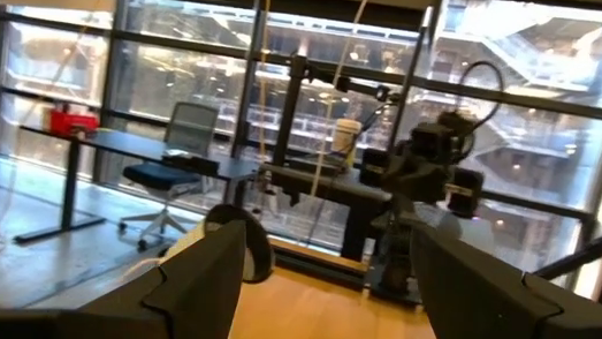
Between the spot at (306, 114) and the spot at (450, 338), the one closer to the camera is the spot at (450, 338).
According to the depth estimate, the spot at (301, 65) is 1.30 metres from the camera.
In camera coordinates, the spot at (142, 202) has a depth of 3.68 metres.
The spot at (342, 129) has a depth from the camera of 1.63 metres.
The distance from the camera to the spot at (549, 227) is 3.19 metres.
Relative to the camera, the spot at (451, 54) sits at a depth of 3.28 metres.
